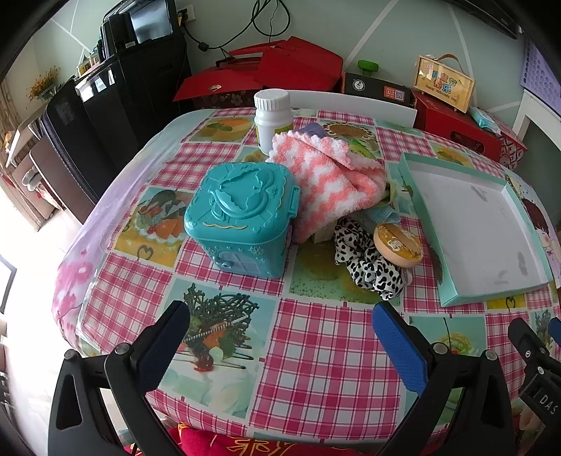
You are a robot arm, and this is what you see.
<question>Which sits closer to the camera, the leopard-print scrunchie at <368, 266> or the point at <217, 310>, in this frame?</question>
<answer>the leopard-print scrunchie at <368, 266></answer>
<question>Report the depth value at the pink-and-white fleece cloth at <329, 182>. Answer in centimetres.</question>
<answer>16cm</answer>
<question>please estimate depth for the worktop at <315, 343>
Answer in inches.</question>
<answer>7in</answer>
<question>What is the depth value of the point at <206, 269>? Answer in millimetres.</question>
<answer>220mm</answer>
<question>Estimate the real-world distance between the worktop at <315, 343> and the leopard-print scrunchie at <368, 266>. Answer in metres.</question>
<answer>0.08m</answer>
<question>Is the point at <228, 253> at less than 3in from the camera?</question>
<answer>no</answer>
